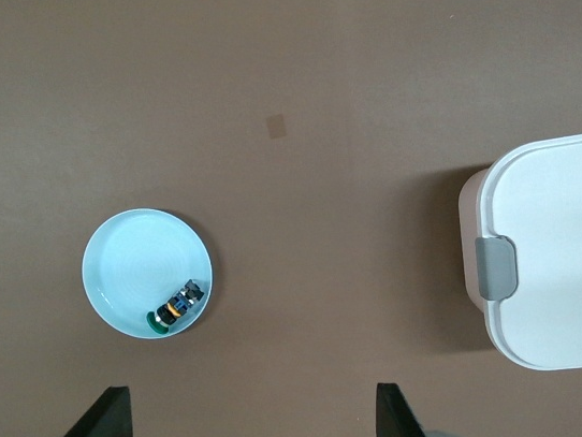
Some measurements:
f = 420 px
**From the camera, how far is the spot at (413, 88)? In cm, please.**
55.7

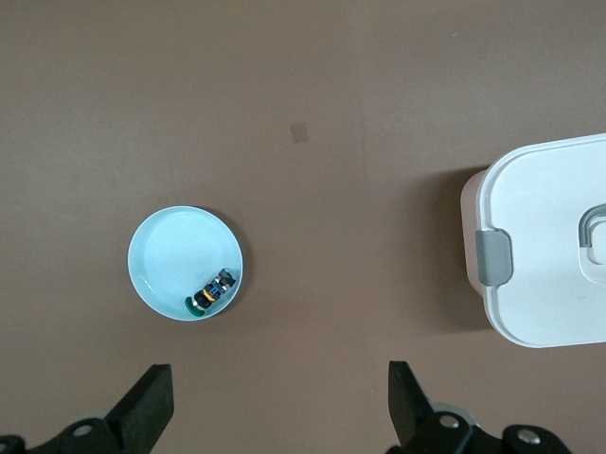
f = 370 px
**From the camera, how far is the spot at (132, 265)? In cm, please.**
58.7

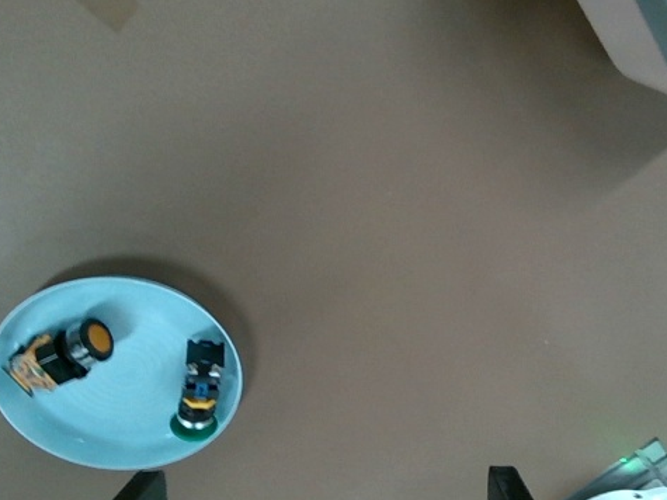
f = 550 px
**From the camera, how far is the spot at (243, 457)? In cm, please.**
50.1

